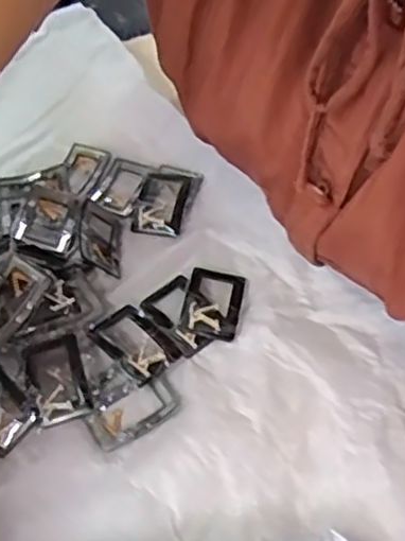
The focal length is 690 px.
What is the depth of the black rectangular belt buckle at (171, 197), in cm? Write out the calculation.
Edge pixels: (177, 167), (148, 234)
True span ≈ 4.2 cm
Span in the image = √((177 − 148)² + (234 − 167)²) = 73 px
Depth = focal length × true span / span in the image = 690 × 4.2 / 73 = 39.7 cm
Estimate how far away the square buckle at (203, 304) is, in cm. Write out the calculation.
Edge pixels: (219, 272), (205, 338)
True span ≈ 3.4 cm
Span in the image = √((219 − 205)² + (338 − 272)²) = 67 px
Depth = focal length × true span / span in the image = 690 × 3.4 / 67 = 35.0 cm
